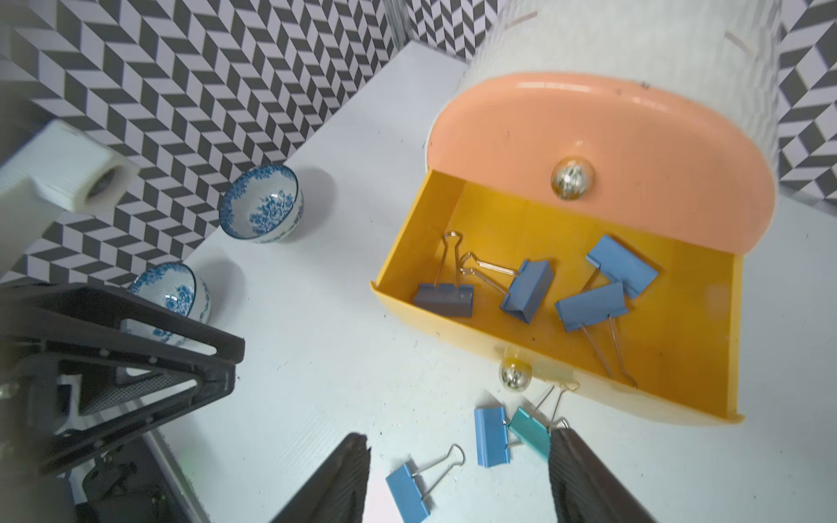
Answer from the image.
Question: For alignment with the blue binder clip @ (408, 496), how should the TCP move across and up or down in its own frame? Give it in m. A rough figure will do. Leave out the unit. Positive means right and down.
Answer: -0.03, 0.24

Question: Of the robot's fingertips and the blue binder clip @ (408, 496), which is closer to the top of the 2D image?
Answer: the robot's fingertips

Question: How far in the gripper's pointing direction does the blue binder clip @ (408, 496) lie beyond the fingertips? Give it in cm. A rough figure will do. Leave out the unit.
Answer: 11

